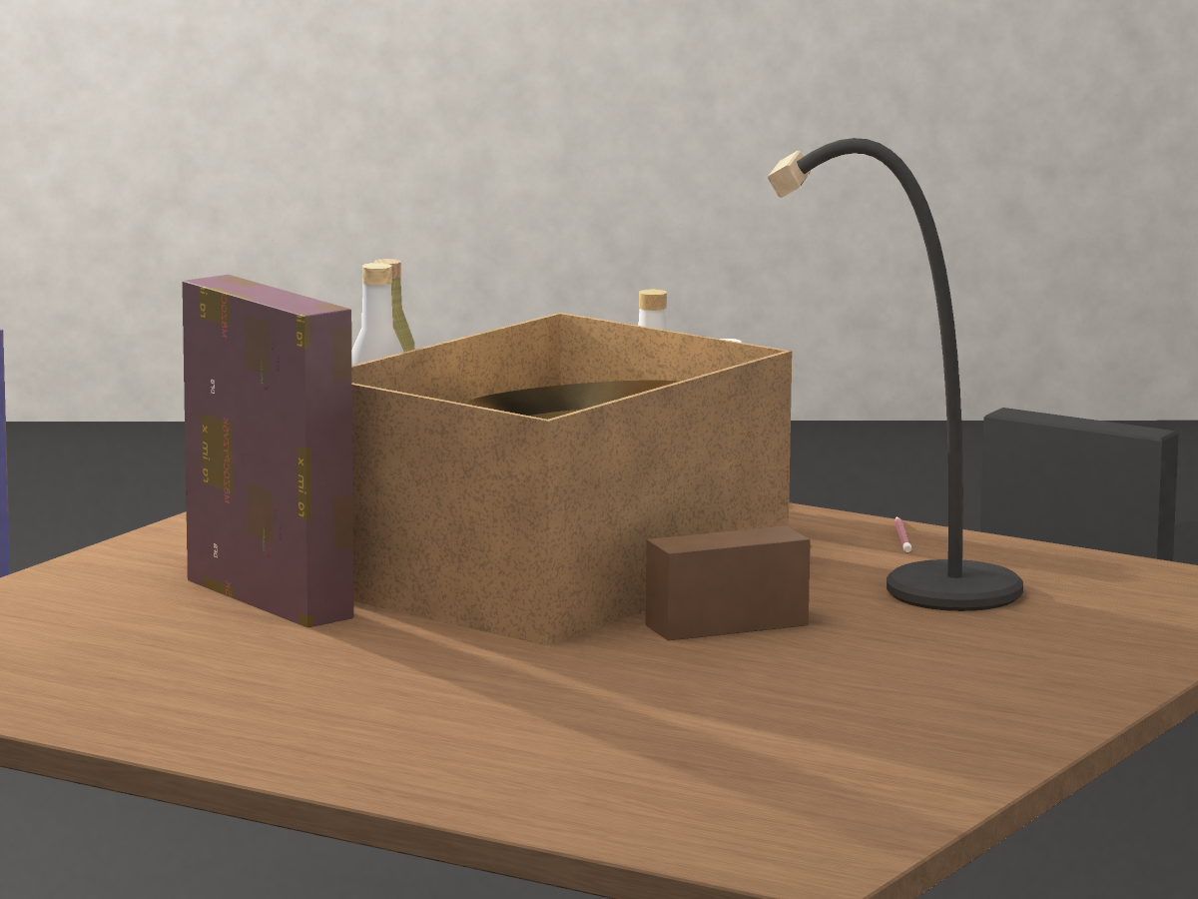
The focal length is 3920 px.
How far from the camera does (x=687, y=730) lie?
3.480m

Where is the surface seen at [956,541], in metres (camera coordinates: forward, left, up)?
(3.900, -0.356, -0.092)

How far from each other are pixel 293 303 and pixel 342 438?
0.453 feet

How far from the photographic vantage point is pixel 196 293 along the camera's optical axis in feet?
12.643

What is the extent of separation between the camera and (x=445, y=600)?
3.800 m

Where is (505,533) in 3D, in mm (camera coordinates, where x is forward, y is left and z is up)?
(3737, 89, -80)

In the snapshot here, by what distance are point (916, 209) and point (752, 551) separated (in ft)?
1.236

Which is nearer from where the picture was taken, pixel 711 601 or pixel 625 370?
pixel 711 601

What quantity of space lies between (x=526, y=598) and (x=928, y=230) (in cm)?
53.8

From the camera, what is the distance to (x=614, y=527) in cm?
378.8

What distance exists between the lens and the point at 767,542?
3769 millimetres

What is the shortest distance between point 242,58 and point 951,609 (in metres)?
3.591

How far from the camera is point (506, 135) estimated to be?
7.246 m

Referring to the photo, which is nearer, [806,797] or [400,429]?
[806,797]

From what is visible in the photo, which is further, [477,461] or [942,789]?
[477,461]

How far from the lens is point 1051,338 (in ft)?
24.202

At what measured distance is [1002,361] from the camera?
290.70 inches
